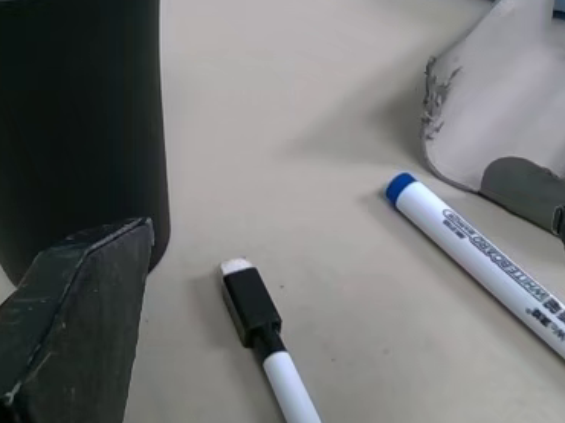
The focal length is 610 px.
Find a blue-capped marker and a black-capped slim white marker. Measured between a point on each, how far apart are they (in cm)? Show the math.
Blue-capped marker: pixel (483, 261), depth ≈ 18.8 cm
Black-capped slim white marker: pixel (249, 301), depth ≈ 17.3 cm
Offset in the image plane ≈ 7.2 cm
Depth offset = 18.8 − 17.3 = 1.5 cm
Total distance = √(offset in the image plane² + depth offset²) = √(7.2² + 1.5²) = 7.4 cm
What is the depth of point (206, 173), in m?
0.225
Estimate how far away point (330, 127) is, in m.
0.247
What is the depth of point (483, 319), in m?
0.184
